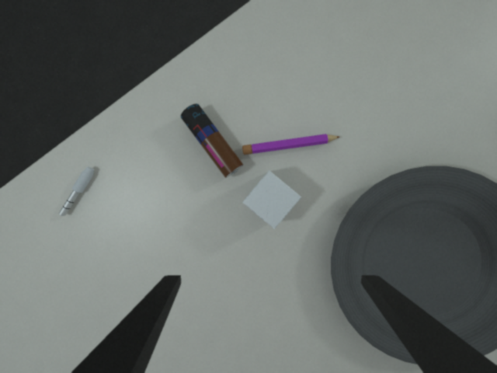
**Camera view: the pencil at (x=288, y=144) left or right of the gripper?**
right

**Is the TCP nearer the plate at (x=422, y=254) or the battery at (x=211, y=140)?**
battery

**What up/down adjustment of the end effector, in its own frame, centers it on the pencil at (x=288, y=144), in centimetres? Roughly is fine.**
5 up

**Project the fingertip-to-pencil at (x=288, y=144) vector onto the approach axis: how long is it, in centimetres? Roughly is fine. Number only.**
13

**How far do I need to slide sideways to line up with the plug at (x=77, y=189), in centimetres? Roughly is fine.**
18 to the left

